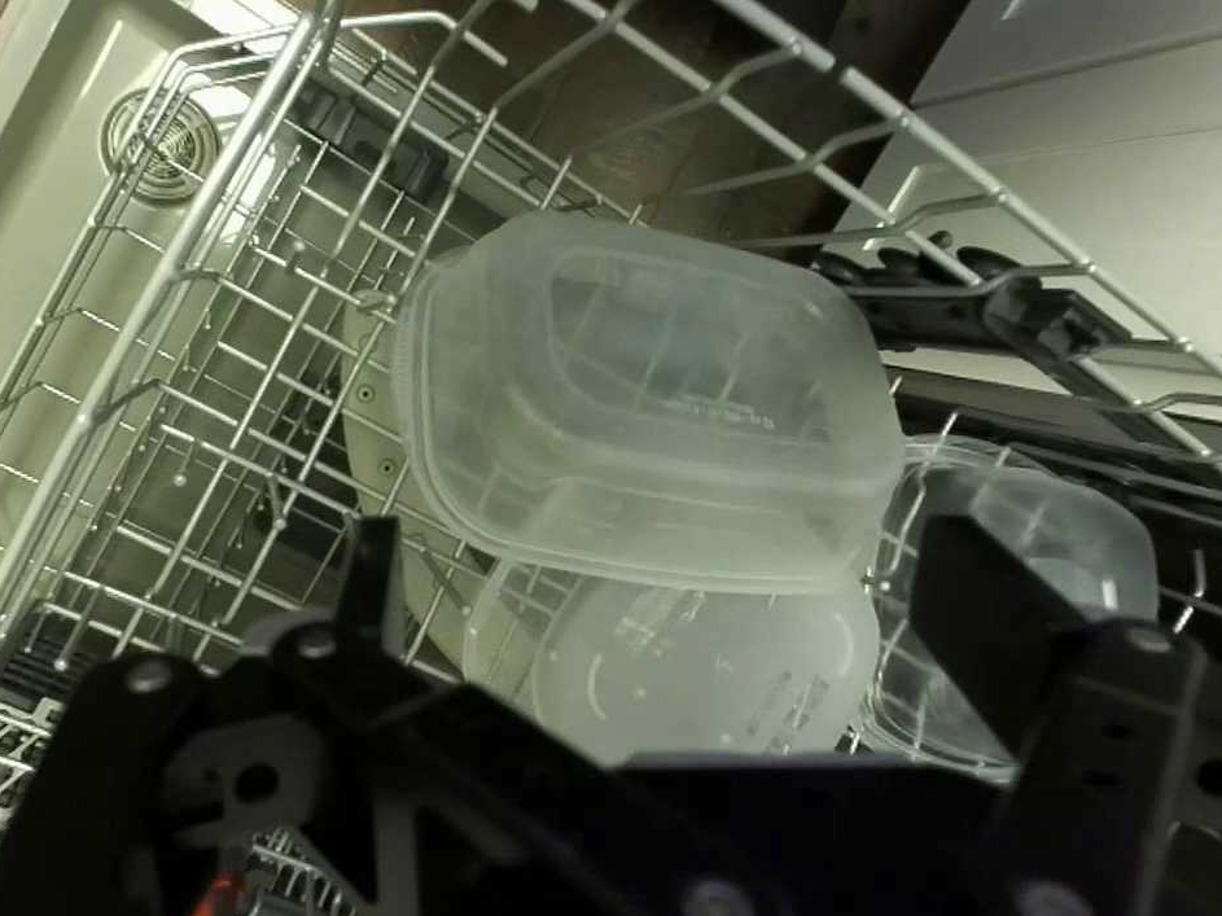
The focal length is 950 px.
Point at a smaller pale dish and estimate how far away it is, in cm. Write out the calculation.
Pixel: (703, 673)
Edges: (460, 656), (869, 682)
Span in the image = √((869 - 460)² + (682 - 656)²) = 410 px
Actual span ≈ 17.5 cm
Distance from the camera = focal length × actual span / span in the image = 950 × 17.5 / 410 = 40.5 cm
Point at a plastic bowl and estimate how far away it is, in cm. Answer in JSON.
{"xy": [649, 389], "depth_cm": 34.7}
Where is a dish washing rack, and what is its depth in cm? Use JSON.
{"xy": [91, 411], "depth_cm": 27.0}
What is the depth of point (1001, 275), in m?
0.333
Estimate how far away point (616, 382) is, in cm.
34.5
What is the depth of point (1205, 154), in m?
0.575
